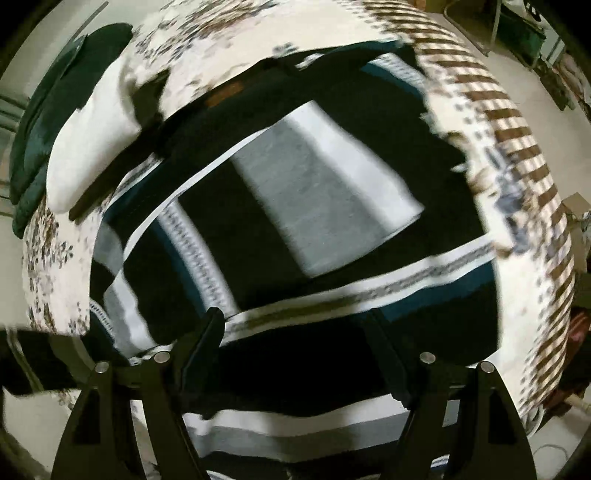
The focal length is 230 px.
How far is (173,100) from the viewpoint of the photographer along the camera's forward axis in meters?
0.270

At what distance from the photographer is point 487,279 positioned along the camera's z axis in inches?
5.08

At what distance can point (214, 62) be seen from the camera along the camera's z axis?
25.5 cm
